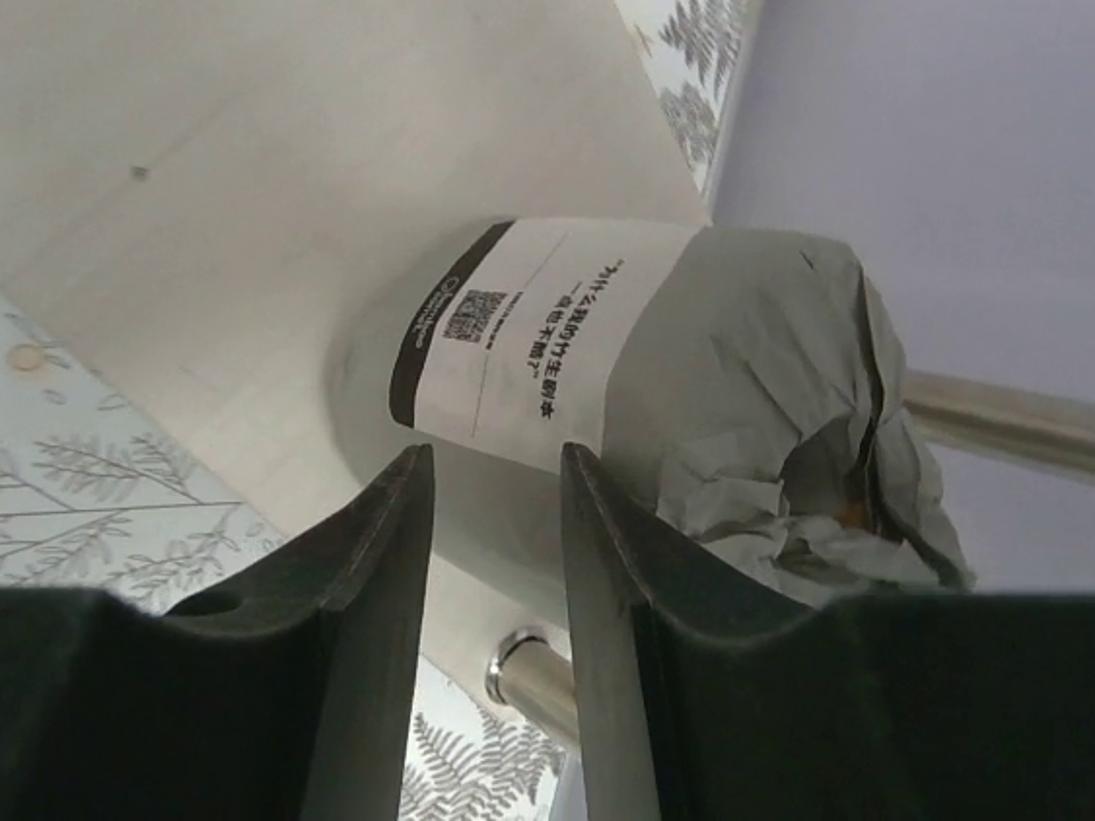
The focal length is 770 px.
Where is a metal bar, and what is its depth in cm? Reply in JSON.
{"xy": [1074, 436], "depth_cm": 23.5}
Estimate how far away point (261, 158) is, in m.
0.194
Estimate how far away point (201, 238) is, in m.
0.189
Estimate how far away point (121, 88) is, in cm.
17.2
